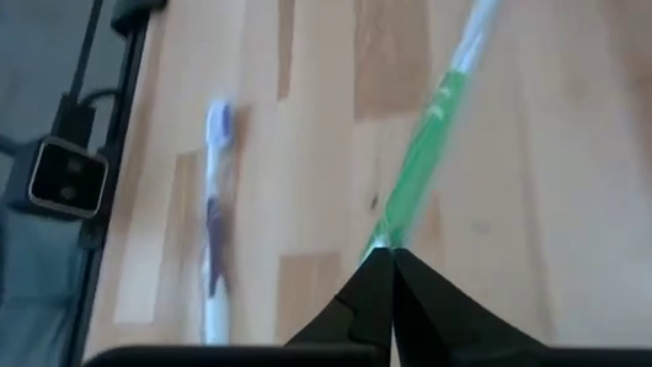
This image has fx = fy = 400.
Query: Does the camera see the spot at [624, 107] from a shorter distance than the spot at [118, 336]?
Result: yes
Query: Work out how far the spot at [599, 189] is from the camera's viewpoint. Measure in millimetres. Reply in plain English.
Result: In this image, the depth of the spot at [599, 189] is roughly 164 millimetres.
Query: Depth of the spot at [647, 239] from the viewer? Measure in millimetres. Reply in plain English.
Result: From where the picture was taken, the spot at [647, 239] is about 151 millimetres away.
Query: Work out how far the spot at [543, 70] is from the camera's viewpoint. Measure in millimetres. Reply in plain English.
Result: The depth of the spot at [543, 70] is 191 millimetres.
Query: Range to the spot at [68, 47]? Measure in millimetres. Reply in plain English.
Result: Measured from the camera, the spot at [68, 47] is 2011 millimetres away.
Query: How far away does the spot at [561, 175] sit from the point where this was shot? Measure in millimetres. Reply in plain English.
Result: The depth of the spot at [561, 175] is 173 millimetres.
Query: Distance from the spot at [68, 47] to the spot at [561, 175]? Measure in millimetres. Reply in plain English.
Result: Measured point to point, the spot at [561, 175] and the spot at [68, 47] are 2366 millimetres apart.
